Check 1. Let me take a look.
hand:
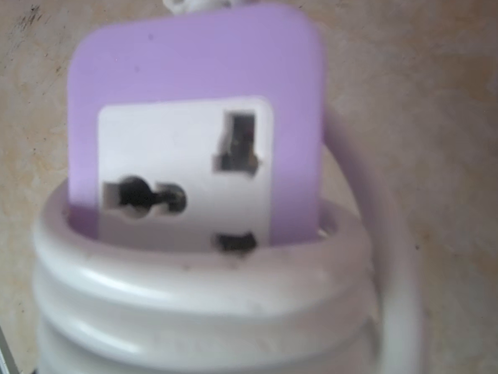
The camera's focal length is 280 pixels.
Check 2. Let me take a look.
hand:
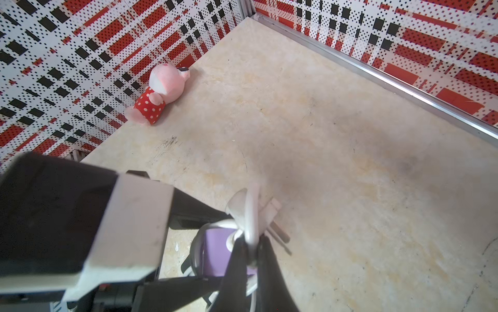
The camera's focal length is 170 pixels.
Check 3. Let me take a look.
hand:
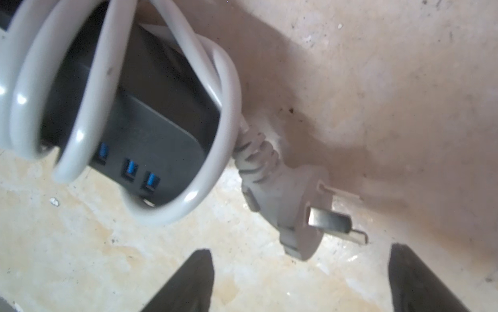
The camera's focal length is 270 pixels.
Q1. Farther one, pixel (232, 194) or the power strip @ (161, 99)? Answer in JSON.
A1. {"estimate": "pixel (232, 194)"}

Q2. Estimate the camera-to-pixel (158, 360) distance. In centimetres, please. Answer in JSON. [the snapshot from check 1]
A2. {"estimate_cm": 4.2}

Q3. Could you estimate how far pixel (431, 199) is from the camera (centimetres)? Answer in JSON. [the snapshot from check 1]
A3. {"estimate_cm": 23.3}

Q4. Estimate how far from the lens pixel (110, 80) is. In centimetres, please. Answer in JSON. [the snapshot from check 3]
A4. {"estimate_cm": 8.7}

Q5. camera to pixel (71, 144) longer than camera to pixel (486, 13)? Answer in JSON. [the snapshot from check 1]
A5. {"estimate": false}

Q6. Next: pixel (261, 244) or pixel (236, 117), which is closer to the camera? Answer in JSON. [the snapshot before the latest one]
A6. {"estimate": "pixel (261, 244)"}

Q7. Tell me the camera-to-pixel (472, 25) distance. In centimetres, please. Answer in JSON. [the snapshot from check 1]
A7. {"estimate_cm": 23.8}

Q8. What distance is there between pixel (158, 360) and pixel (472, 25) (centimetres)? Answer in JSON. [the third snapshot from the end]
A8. {"estimate_cm": 29.0}

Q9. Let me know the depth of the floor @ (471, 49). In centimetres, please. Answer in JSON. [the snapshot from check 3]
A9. {"estimate_cm": 8.6}

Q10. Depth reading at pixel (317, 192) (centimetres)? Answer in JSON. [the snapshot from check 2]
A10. {"estimate_cm": 33.9}

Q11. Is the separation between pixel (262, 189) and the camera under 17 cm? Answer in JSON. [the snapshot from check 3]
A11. {"estimate": true}

